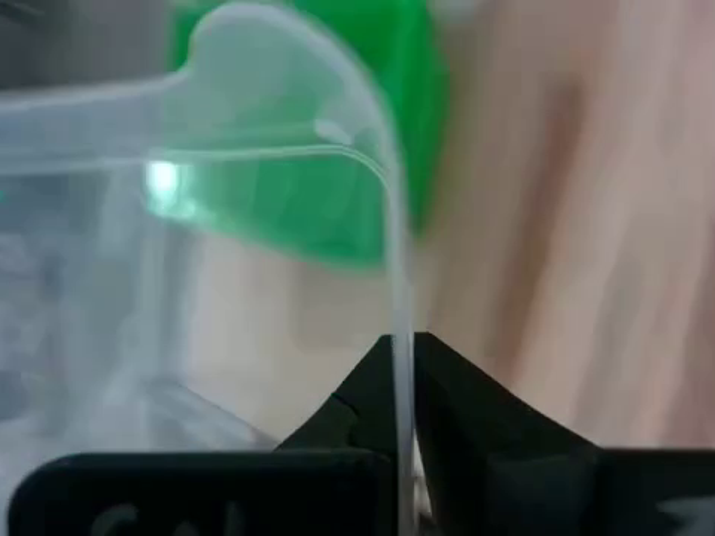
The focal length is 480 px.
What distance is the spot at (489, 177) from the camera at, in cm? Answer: 38.9 cm.
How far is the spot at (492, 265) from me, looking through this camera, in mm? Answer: 388 mm.
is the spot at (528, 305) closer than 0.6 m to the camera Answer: Yep.
